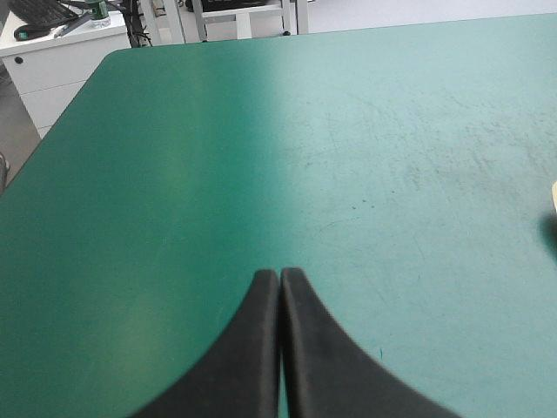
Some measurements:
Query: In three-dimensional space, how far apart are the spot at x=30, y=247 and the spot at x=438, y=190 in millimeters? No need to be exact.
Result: 365 millimetres
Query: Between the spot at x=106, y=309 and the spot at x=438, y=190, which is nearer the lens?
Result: the spot at x=106, y=309
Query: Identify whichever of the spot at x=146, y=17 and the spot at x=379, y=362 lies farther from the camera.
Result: the spot at x=146, y=17
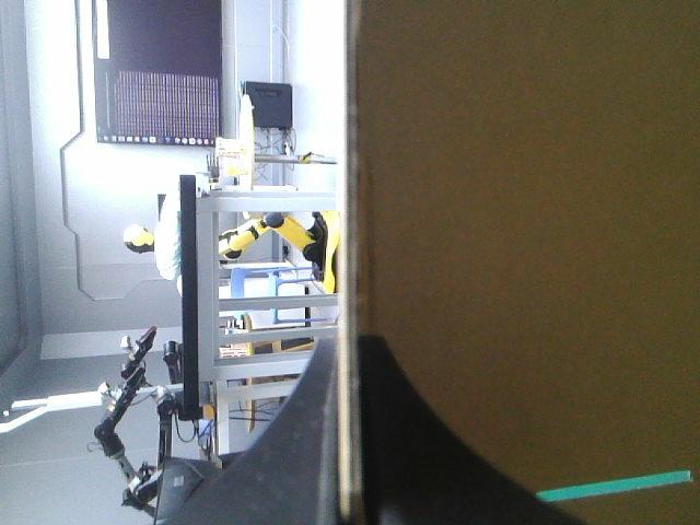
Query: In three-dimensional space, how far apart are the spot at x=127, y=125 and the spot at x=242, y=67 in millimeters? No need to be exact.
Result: 1233 millimetres
